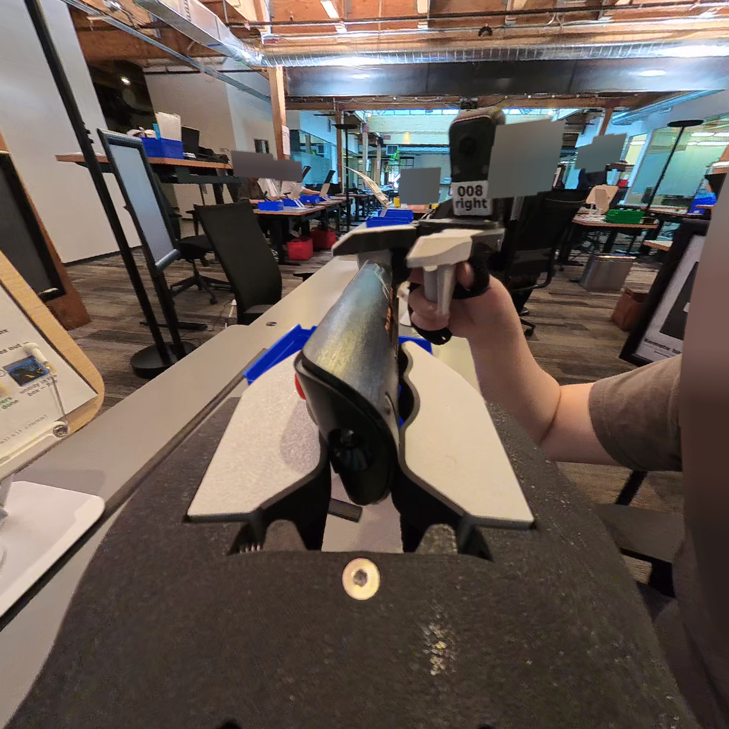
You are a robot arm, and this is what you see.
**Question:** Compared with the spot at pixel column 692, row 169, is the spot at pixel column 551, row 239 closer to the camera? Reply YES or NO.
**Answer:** YES

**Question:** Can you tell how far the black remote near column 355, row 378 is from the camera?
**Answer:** 7 centimetres

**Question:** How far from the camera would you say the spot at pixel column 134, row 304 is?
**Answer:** 295 centimetres

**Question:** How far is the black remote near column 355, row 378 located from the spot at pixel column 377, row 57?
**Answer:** 638 centimetres

